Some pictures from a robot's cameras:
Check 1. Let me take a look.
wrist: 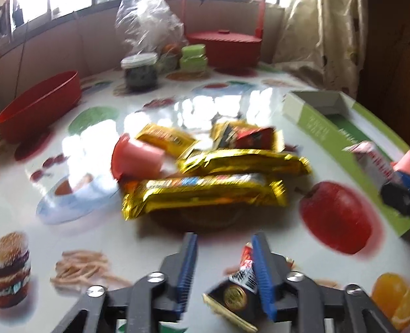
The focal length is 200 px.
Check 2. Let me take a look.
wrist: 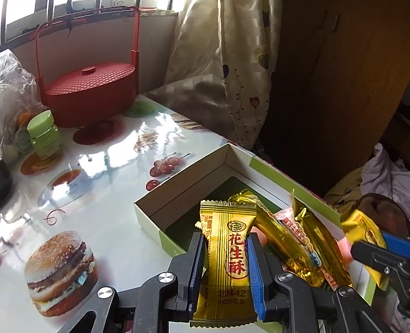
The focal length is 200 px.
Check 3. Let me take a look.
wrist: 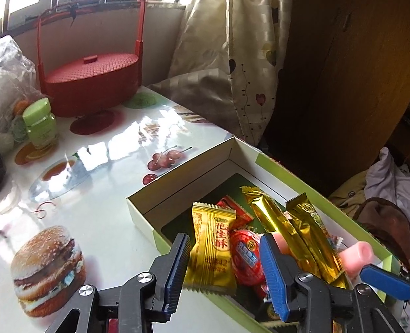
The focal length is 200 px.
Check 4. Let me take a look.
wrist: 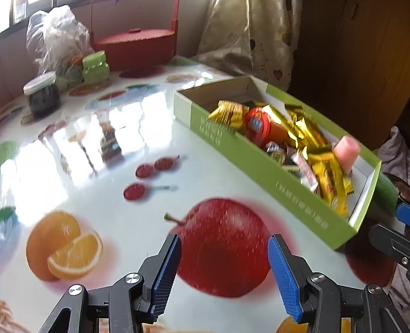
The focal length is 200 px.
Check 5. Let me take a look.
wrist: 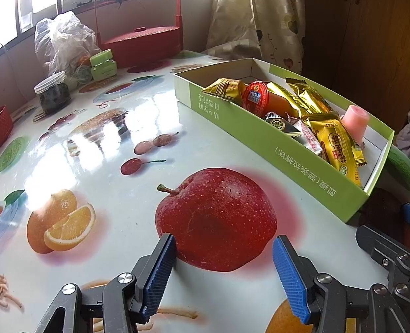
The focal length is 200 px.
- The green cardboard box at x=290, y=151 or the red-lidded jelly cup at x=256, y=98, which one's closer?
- The green cardboard box, it seems.
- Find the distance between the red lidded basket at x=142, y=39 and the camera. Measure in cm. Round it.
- Maybe 38 centimetres.
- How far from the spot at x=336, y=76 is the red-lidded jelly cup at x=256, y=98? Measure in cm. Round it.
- My estimate is 84 centimetres.
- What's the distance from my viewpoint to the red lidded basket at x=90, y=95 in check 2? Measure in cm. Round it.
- Looks like 30 centimetres.
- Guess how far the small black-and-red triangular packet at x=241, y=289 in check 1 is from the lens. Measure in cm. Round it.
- Looks like 9 centimetres.
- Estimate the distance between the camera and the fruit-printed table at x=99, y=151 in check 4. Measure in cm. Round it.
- It's 20 centimetres away.
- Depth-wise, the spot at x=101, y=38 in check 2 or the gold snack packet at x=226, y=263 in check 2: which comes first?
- That's the gold snack packet at x=226, y=263 in check 2.
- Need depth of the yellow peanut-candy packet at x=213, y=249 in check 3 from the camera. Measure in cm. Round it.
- 12 centimetres.
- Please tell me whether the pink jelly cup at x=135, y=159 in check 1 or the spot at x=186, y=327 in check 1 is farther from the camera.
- I think the pink jelly cup at x=135, y=159 in check 1.
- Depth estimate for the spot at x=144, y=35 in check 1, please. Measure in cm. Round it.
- Around 37 centimetres.
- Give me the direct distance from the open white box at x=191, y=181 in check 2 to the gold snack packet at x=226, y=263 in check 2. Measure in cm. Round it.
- Estimated: 14 centimetres.
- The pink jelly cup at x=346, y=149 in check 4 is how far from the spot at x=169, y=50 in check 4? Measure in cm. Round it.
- About 45 centimetres.
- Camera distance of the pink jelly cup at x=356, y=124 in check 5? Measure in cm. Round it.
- It's about 17 centimetres away.
